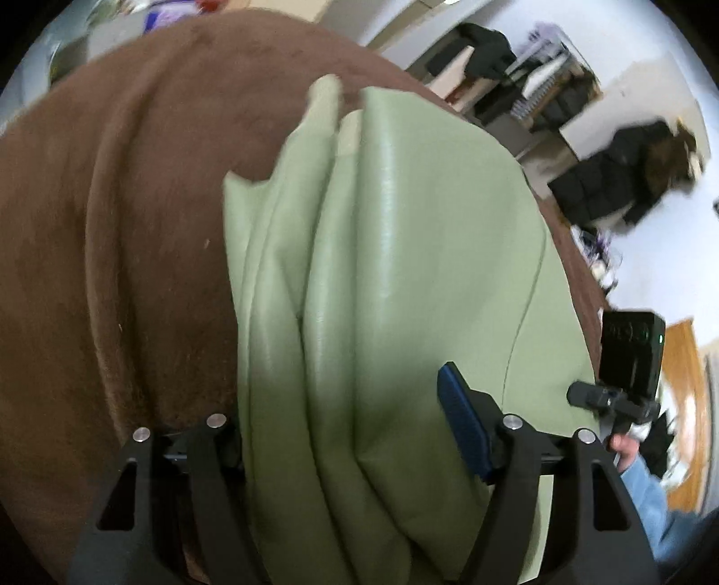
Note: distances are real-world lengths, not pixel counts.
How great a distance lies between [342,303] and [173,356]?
0.062 m

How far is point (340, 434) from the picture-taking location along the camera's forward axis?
86mm

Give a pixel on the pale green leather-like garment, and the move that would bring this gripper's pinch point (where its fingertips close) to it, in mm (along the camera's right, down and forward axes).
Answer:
(396,252), offset (13, -51, -33)

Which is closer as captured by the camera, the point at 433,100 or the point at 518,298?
the point at 518,298

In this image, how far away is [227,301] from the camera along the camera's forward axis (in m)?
0.095

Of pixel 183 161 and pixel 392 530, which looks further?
pixel 183 161

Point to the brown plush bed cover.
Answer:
(113,225)

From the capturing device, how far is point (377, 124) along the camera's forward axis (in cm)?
10.7

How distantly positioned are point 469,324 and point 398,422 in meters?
0.059

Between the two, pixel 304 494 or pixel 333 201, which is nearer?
pixel 304 494

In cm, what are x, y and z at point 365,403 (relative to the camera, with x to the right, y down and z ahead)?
(0.1, 3.5, 9.0)

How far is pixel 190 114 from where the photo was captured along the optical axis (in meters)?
0.106

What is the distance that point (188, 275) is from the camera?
0.089 meters

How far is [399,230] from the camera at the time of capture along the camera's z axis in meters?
0.100

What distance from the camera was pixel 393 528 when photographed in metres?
0.075

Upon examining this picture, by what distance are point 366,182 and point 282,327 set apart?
0.208 feet

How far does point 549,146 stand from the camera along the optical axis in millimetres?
1451

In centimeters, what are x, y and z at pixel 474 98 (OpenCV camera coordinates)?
(71.9, -127.1, 130.7)

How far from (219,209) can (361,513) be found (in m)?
0.130
